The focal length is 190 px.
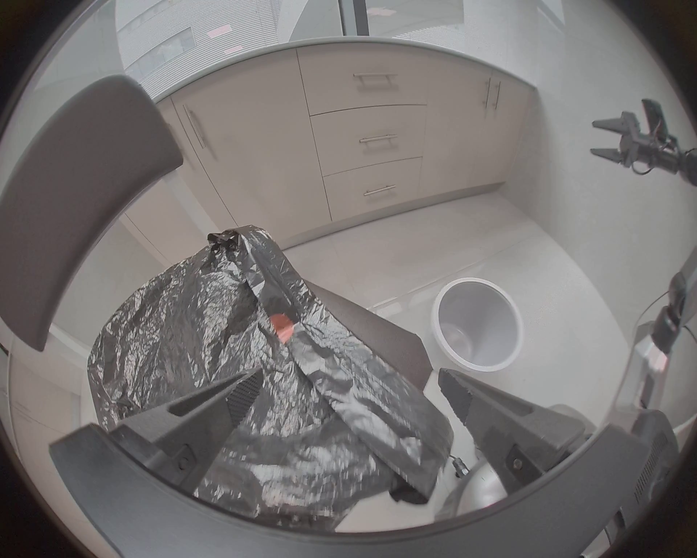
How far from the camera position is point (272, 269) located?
0.20 m

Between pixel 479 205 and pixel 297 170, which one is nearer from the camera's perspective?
pixel 297 170

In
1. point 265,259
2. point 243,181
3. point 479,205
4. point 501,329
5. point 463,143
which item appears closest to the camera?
point 265,259

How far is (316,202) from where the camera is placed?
721 mm

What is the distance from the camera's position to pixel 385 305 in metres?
0.70

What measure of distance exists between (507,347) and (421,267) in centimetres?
48.3

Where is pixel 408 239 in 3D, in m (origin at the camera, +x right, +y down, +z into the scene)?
(0.287, -0.196, 0.875)

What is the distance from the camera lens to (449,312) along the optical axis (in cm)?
54.6

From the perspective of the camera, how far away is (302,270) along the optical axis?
0.84 m

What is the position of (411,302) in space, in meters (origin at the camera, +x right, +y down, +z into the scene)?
(0.237, 0.083, 0.692)

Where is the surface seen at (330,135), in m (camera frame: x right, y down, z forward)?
(-0.061, -0.486, 0.534)

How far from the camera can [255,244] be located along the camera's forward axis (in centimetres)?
21.1

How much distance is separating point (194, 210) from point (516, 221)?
1.48m

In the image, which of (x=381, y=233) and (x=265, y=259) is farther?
(x=381, y=233)

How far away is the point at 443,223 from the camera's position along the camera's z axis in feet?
3.03

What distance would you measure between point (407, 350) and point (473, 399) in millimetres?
118

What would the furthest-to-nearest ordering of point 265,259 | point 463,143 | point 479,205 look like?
point 479,205 > point 463,143 > point 265,259

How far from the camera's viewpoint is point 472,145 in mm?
695

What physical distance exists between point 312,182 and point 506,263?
0.94 m

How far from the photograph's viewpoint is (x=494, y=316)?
0.43 meters

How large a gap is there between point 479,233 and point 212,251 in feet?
3.63

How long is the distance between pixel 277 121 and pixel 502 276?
3.447 ft

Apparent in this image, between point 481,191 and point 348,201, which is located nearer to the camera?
point 348,201
